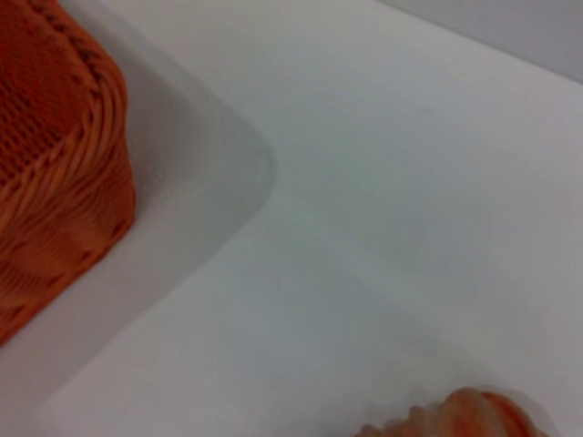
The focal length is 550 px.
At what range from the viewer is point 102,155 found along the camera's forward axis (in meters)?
0.196

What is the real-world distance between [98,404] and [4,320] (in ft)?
0.183

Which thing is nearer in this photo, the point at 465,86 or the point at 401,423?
the point at 401,423

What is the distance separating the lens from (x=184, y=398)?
0.790ft

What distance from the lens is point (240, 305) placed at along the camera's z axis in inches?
10.04

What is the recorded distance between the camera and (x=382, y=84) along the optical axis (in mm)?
296

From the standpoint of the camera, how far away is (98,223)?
0.240m

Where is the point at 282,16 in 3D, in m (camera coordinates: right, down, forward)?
(-0.009, -0.123, 0.335)

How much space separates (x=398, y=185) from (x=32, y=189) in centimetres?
16.0

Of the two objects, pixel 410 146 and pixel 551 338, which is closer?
pixel 551 338

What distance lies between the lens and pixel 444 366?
22.5cm

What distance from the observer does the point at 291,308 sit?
24.9 centimetres

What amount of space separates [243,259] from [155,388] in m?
0.069

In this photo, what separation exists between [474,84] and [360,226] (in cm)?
9.8

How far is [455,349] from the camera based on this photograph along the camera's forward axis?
22.7cm

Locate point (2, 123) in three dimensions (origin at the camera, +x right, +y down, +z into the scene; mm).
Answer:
(-169, -55, 319)

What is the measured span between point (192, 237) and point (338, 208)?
75 mm

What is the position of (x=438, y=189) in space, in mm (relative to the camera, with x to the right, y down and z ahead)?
(67, -14, 261)

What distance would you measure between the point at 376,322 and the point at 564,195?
0.334 feet

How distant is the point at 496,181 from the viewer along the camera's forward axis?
257 millimetres
